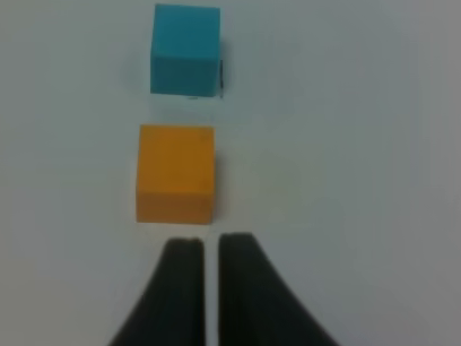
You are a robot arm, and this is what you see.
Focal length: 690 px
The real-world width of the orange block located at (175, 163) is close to 40 mm.
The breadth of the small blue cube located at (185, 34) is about 41 mm.
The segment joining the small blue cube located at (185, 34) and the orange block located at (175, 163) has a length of 89 mm.
